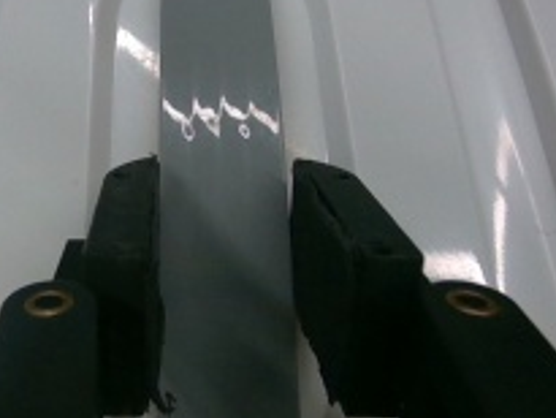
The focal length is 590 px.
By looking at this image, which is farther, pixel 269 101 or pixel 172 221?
pixel 269 101

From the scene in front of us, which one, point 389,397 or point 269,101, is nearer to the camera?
point 389,397

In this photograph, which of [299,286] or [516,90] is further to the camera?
[516,90]

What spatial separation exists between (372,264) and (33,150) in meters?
0.107

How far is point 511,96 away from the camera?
17.2cm

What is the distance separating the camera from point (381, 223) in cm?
8.7

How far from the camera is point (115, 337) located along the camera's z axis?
0.076 metres

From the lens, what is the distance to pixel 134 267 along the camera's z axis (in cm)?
7.4

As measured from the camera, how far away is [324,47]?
0.562 ft

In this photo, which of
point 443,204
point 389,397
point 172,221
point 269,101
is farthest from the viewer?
point 443,204

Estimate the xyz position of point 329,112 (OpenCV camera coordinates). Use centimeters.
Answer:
(1.3, -2.7, 16.5)

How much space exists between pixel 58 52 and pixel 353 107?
8.5 cm

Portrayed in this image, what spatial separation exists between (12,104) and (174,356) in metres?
0.096

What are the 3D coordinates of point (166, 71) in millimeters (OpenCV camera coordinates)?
(-26, -32, 135)

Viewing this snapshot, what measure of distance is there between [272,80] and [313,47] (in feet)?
0.130

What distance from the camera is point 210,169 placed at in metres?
0.119

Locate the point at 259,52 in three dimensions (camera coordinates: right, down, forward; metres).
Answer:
(-0.005, -0.038, 0.142)

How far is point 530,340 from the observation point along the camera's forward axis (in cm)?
7.0

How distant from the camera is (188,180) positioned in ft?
0.385

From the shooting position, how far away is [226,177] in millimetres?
119

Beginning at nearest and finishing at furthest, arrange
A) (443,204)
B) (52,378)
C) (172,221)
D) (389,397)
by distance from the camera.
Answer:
(52,378) → (389,397) → (172,221) → (443,204)
